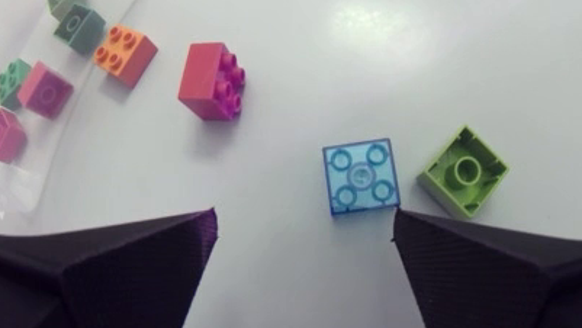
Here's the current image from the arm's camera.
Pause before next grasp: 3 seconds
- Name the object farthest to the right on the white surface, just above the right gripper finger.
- A green toy building block
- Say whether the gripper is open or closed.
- The gripper is open.
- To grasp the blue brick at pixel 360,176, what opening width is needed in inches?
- 1.2 in
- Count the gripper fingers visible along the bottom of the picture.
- Two gripper fingers are visible.
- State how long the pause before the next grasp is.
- The pause before the next grasp is 3 seconds.
